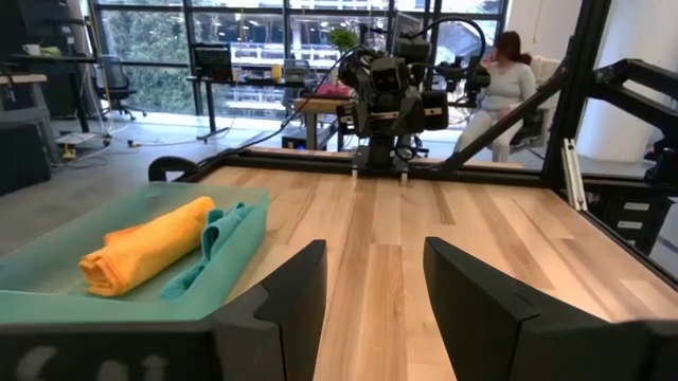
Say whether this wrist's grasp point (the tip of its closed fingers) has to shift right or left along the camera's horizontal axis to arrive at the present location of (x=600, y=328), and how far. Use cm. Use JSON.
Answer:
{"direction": "right", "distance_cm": 2.2}

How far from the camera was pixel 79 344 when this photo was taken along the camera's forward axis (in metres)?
0.035

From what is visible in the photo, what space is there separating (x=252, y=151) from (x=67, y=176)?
311.9 centimetres

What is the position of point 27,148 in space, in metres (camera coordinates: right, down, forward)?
(-2.600, -0.375, 2.800)

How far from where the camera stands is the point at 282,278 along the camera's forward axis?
7.6cm

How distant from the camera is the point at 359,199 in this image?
2.060 feet

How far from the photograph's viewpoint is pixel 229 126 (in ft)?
13.765

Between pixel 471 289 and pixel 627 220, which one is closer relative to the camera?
pixel 471 289

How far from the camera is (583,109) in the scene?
2.224 feet

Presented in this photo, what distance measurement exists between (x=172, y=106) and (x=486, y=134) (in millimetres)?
4449

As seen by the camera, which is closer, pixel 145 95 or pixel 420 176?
pixel 420 176

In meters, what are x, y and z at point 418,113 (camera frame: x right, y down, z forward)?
(0.120, -0.126, 0.536)

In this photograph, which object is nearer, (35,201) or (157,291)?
(157,291)

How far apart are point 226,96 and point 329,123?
2.280 m

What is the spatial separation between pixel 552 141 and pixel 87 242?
821mm

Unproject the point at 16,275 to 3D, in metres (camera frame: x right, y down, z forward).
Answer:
(-0.319, 0.080, 0.333)

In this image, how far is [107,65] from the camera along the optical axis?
161.09 inches

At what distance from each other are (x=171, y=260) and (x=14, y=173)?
10.900 feet

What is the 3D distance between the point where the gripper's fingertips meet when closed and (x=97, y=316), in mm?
258

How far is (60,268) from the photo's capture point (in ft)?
1.236

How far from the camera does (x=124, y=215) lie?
1.495 ft

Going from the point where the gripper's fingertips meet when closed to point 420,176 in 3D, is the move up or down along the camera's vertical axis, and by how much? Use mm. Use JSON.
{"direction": "up", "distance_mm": 58}

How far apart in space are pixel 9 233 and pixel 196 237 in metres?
2.464

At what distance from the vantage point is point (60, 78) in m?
3.700

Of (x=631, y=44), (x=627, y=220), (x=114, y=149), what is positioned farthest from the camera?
(x=114, y=149)

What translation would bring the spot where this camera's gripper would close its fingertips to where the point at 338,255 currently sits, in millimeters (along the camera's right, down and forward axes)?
(-15, 61, 339)

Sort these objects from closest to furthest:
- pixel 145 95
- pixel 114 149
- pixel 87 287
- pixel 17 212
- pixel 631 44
1. pixel 87 287
2. pixel 17 212
3. pixel 631 44
4. pixel 114 149
5. pixel 145 95
